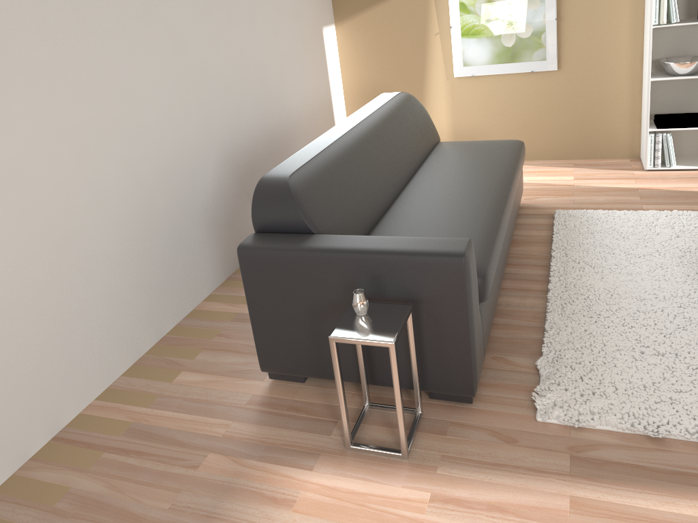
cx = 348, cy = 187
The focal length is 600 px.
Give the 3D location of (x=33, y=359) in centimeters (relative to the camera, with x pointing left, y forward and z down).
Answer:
(122, 232, 67)

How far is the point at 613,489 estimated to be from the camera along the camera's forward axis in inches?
72.7

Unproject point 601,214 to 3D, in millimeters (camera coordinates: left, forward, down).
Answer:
(-1572, 3734, 167)

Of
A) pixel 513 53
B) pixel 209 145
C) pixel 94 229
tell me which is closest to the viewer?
pixel 94 229

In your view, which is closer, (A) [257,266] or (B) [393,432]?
(B) [393,432]

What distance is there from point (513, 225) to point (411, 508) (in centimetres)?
195

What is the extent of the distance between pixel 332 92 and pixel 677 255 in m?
3.01

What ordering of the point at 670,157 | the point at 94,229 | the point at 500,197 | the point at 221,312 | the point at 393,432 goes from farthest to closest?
the point at 670,157
the point at 221,312
the point at 500,197
the point at 94,229
the point at 393,432

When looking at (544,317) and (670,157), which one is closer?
(544,317)

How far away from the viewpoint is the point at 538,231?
370 cm

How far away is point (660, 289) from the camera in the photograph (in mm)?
2842

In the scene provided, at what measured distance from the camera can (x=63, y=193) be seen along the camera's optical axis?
2.46 metres

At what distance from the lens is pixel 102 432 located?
7.88ft

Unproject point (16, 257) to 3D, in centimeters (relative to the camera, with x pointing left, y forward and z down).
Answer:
(125, 226, 26)

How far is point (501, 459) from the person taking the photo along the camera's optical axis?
79.3 inches

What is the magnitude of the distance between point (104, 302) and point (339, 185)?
117 cm

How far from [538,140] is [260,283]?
131 inches

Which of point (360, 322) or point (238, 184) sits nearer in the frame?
point (360, 322)

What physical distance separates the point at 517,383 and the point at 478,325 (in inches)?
13.2

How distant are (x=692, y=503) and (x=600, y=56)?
3.56 metres

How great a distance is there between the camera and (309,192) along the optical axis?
8.20ft

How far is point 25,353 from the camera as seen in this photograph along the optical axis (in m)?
2.29

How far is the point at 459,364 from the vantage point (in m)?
2.19
